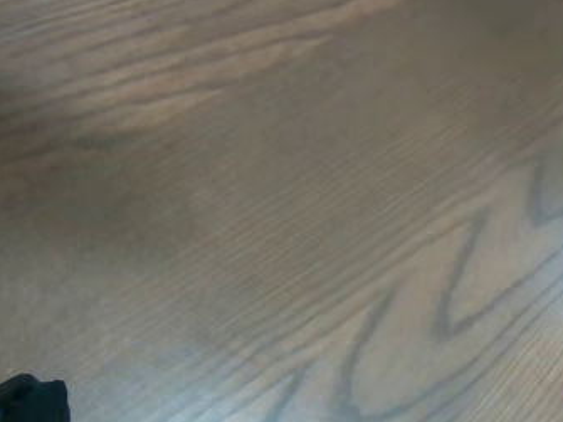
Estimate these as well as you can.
| the spot at pixel (232, 291) camera range | 342 millimetres. |
| the spot at pixel (419, 111) vs the spot at pixel (86, 204) closest | The spot at pixel (86, 204). |
| camera-to-spot at pixel (249, 395) distance | 328 millimetres. |
| the spot at pixel (153, 261) z distance from camera | 332 millimetres. |
| distance between the spot at pixel (103, 179) and the spot at pixel (249, 395) | 157 millimetres. |
| the spot at pixel (99, 379) depth (from camera) | 305 millimetres. |
| distance from the spot at pixel (86, 204) to the spot at pixel (419, 111) | 258 millimetres. |
